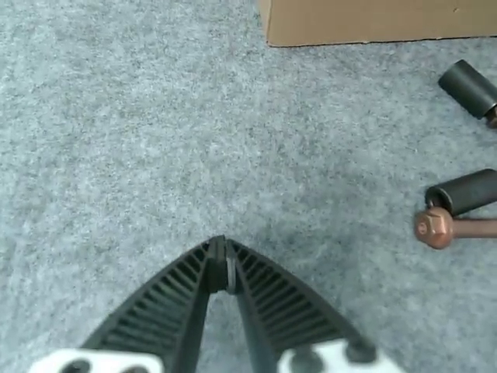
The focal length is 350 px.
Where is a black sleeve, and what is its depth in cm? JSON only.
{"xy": [466, 191], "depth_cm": 17.4}
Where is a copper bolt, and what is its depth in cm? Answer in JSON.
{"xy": [444, 228], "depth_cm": 16.5}
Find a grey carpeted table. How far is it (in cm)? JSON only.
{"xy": [116, 116], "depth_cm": 19.9}
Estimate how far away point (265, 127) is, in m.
0.20
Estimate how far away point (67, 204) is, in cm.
17.6
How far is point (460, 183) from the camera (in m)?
0.18
